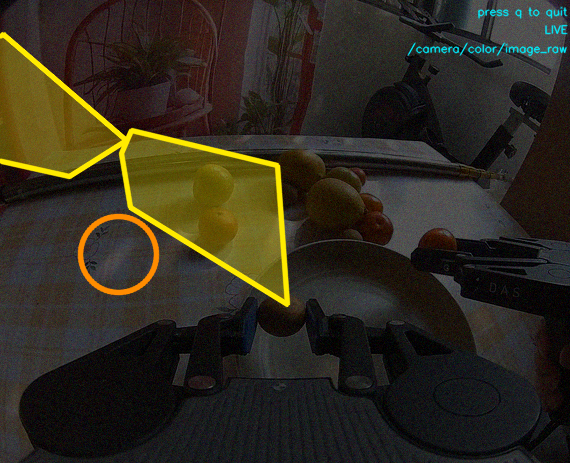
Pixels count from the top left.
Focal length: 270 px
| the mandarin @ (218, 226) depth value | 23.7 cm. |
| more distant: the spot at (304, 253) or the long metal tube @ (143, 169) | The long metal tube @ (143, 169). |
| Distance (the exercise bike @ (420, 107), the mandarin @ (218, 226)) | 117.3 cm. |
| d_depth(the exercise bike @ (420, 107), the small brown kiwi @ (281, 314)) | 83.9 cm. |
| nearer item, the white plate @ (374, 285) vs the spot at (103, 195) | The white plate @ (374, 285). |
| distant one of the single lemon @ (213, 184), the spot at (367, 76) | The spot at (367, 76). |
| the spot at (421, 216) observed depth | 34.3 cm. |
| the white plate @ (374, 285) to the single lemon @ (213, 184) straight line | 18.9 cm. |
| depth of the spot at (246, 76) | 71.7 cm. |
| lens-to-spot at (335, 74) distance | 126.1 cm. |
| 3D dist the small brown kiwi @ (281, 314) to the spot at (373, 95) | 152.0 cm. |
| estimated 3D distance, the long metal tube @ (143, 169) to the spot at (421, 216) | 38.8 cm. |
